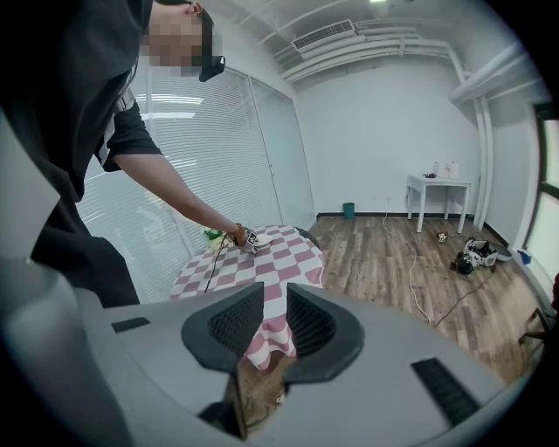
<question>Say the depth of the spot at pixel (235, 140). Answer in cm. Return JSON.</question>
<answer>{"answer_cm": 108.4}</answer>
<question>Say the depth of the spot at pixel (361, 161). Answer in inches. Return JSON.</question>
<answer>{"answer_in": 77.1}</answer>
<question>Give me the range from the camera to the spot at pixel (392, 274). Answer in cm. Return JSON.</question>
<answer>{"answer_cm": 100.3}</answer>
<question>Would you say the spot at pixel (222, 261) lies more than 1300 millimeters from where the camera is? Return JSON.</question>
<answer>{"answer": false}</answer>
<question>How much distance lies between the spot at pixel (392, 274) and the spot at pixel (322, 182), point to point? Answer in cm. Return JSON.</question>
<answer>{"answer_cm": 195.2}</answer>
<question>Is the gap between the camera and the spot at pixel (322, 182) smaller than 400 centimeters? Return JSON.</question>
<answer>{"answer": true}</answer>
